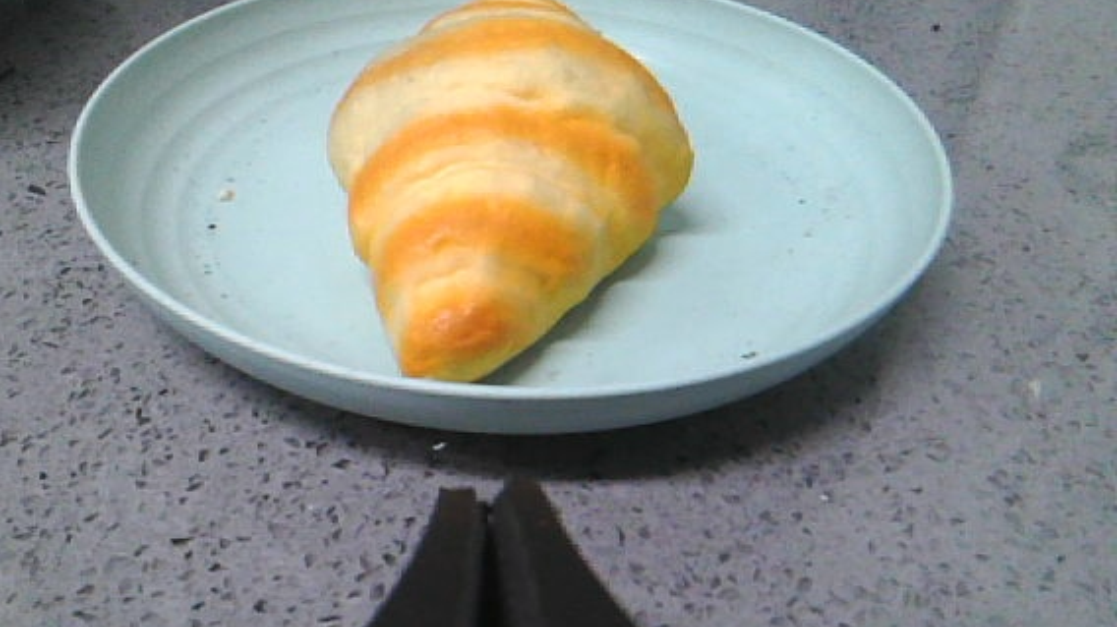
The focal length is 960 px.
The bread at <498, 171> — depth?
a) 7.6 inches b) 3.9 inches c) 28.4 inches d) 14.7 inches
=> a) 7.6 inches
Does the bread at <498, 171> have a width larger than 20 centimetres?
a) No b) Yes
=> a) No
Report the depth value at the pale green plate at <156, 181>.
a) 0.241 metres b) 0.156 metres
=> a) 0.241 metres
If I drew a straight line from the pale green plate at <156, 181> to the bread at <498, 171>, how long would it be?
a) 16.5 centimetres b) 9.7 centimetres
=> b) 9.7 centimetres
